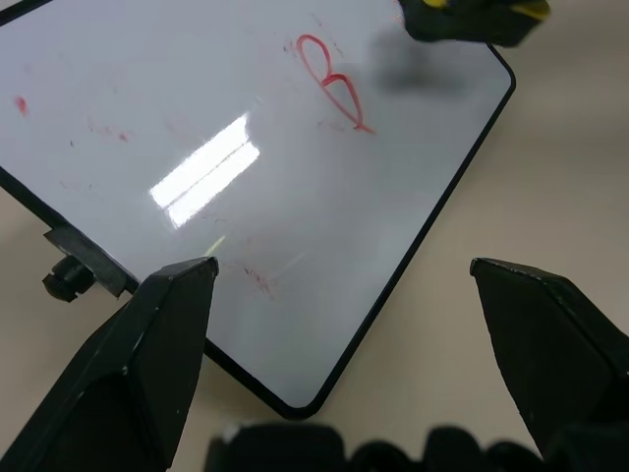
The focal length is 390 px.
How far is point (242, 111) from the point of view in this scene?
0.183m

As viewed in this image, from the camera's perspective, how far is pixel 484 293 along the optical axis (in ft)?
0.327

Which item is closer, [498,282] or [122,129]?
[498,282]

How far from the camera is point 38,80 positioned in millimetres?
145

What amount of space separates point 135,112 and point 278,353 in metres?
0.117

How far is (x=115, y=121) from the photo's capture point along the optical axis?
0.156 m

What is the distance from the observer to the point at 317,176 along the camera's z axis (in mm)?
194

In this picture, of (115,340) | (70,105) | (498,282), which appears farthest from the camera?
(70,105)

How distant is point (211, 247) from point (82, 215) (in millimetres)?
49

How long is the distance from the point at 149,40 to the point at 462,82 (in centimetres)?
19.3

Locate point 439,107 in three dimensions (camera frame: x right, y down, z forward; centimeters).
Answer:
(7.9, -8.2, 24.2)

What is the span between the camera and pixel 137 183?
0.508 ft

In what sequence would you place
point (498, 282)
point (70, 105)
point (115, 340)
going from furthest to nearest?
point (70, 105), point (498, 282), point (115, 340)

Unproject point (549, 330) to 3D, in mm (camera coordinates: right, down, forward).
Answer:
(44, 17, 72)

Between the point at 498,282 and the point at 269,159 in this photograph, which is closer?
the point at 498,282

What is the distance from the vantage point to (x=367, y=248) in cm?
19.7

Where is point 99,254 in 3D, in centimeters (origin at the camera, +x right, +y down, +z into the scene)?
(-7.9, 0.6, 14.2)

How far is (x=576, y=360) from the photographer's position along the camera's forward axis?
65 millimetres

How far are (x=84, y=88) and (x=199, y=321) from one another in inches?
4.68

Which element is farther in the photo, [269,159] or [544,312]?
[269,159]

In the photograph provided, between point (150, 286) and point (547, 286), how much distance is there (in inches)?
3.00

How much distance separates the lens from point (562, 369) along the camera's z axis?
68mm

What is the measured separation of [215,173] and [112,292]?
64 mm
